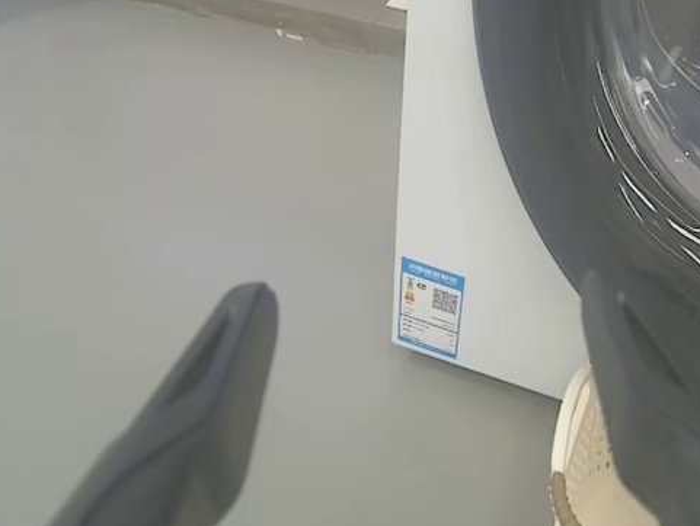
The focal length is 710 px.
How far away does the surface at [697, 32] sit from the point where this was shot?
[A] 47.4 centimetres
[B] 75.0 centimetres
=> [A]
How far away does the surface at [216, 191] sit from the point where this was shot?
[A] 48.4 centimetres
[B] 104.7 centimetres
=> [B]
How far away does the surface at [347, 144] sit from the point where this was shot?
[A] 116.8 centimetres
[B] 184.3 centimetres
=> [A]
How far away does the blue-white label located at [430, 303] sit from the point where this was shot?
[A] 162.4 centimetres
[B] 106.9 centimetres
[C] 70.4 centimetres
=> [C]
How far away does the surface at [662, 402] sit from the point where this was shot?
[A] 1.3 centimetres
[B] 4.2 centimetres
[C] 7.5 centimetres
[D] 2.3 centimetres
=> [C]
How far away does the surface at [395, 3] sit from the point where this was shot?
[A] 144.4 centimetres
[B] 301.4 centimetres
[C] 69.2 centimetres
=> [A]
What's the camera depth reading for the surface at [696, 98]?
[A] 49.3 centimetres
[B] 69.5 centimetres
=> [A]
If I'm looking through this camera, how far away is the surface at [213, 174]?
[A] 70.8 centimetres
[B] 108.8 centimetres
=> [B]
